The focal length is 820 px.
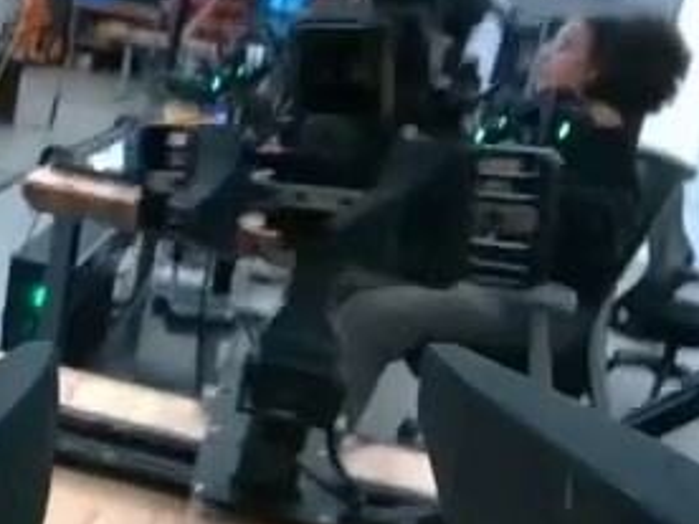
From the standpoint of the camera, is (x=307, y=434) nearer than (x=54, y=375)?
No

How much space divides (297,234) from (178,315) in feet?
7.836

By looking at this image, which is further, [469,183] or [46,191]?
[46,191]

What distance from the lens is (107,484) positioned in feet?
2.280

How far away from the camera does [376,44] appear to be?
412 mm

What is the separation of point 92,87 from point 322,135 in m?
4.917

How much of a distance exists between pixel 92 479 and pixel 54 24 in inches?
183.16

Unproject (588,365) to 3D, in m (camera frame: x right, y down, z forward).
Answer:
(0.543, 0.242, 2.084)

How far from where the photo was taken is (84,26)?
477.7 centimetres

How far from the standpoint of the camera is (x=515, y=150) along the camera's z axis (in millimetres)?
399

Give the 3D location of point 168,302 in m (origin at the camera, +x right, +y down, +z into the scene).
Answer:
(-0.624, 0.139, 2.763)

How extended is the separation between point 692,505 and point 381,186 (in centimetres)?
32.4

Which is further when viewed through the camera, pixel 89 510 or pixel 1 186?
pixel 1 186

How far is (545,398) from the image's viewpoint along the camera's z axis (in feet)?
0.309

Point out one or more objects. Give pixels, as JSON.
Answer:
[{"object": "person", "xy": [581, 160]}]

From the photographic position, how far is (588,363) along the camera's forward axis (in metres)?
2.082

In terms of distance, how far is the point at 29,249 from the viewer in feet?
7.027

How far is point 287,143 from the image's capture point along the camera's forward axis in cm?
40.7
